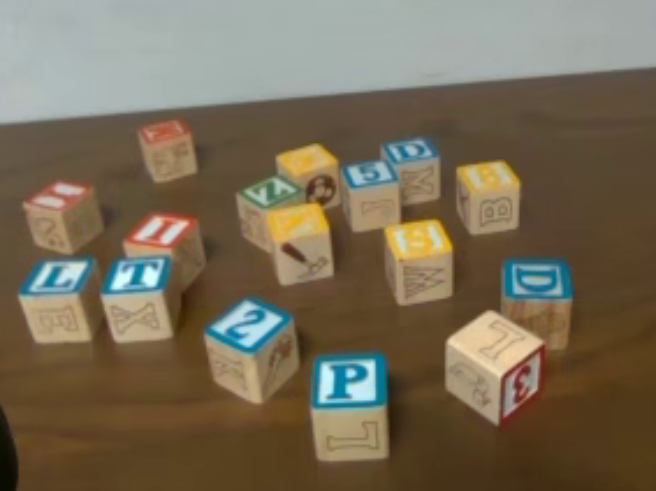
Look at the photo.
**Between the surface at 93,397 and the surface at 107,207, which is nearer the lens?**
the surface at 93,397

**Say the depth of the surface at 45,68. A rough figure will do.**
597 millimetres

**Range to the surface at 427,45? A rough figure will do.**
601 millimetres

